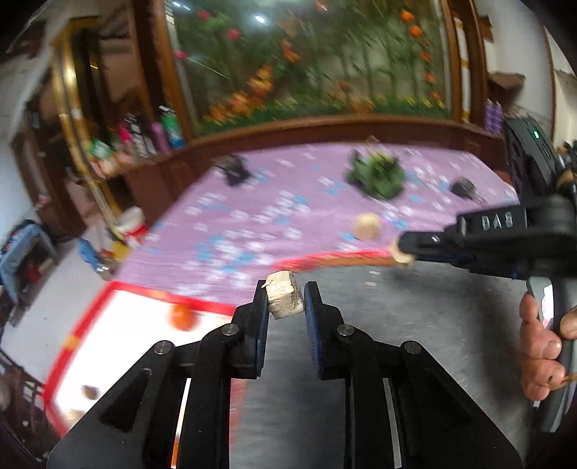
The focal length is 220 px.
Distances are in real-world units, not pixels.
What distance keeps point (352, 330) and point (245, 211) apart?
382 millimetres

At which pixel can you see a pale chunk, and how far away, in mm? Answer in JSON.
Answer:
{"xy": [283, 300], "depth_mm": 107}

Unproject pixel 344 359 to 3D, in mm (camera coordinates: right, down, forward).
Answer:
(20, 43, 67)

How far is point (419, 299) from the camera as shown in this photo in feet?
0.700

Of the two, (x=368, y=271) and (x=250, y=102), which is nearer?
(x=368, y=271)

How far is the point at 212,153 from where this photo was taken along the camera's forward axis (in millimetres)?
1367

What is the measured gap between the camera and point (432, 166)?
18.54 inches

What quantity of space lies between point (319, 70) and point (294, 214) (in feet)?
3.803

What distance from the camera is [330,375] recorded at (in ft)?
0.214

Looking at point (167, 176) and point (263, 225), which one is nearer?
point (263, 225)

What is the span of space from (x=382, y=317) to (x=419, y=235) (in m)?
0.100

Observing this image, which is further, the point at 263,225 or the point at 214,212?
the point at 214,212

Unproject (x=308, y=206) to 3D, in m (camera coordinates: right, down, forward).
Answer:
(0.042, -0.053, 0.405)

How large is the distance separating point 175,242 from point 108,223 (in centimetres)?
204.8

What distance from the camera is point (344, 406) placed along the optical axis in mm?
145

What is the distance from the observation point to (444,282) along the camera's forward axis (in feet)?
0.720

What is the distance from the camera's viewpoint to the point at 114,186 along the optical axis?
5.310 ft

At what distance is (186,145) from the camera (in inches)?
52.18
